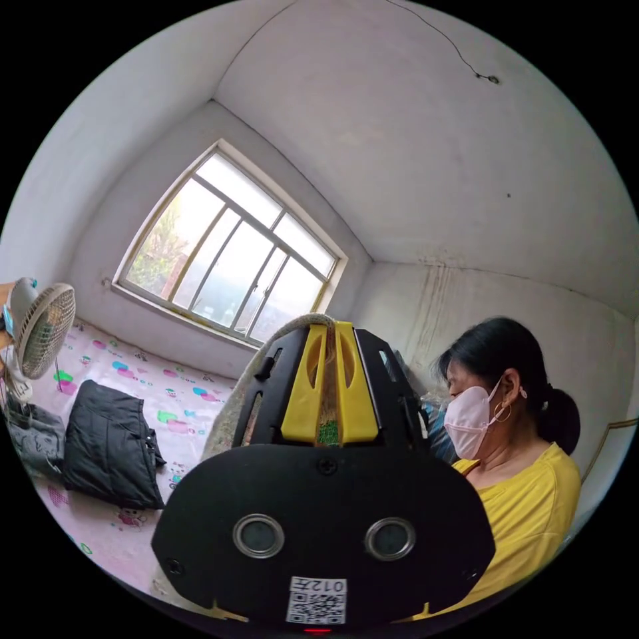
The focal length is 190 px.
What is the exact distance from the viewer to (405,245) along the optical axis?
246.9 cm

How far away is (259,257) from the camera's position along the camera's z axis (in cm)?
218.3

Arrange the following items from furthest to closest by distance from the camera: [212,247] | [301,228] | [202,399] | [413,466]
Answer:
[301,228], [212,247], [202,399], [413,466]

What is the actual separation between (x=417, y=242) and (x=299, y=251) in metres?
1.666

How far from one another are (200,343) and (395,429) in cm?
209.2

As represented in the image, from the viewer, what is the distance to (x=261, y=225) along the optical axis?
206.3 centimetres

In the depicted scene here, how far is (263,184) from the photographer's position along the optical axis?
1891 mm

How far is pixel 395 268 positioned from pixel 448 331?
138.5cm

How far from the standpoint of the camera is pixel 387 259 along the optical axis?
306.2 centimetres

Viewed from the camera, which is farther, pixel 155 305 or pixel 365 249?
pixel 365 249

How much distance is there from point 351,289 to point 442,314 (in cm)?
149.2

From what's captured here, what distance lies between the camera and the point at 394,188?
5.411 ft

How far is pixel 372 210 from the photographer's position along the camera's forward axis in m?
2.141

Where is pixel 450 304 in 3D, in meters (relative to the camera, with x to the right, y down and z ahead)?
(1.748, -0.294, 2.216)

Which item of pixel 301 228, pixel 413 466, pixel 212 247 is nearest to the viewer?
pixel 413 466

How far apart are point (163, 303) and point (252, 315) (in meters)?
1.095

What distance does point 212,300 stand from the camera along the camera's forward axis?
191.4 centimetres

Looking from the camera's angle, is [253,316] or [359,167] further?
[253,316]

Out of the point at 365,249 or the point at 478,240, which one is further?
the point at 365,249

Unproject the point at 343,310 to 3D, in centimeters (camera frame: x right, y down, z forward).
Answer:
(33.6, -25.8, 309.9)

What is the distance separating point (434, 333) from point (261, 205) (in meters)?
2.804

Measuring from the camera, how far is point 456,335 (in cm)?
205.3

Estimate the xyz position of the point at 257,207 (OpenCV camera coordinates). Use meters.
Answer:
(-0.814, -1.470, 1.981)
